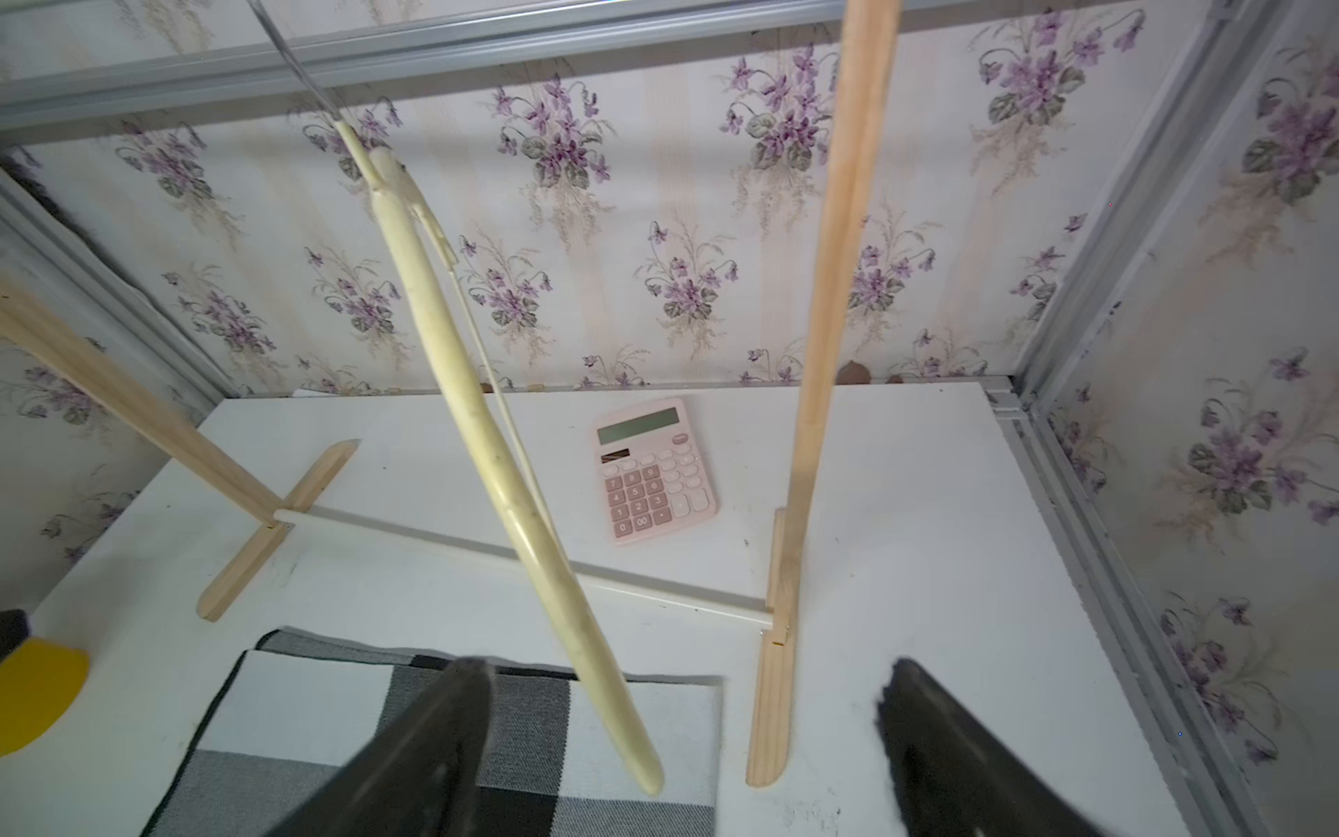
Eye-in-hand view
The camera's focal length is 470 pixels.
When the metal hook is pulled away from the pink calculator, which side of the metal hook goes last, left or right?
right
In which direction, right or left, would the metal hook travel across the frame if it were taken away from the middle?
left
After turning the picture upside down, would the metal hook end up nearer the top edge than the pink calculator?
no
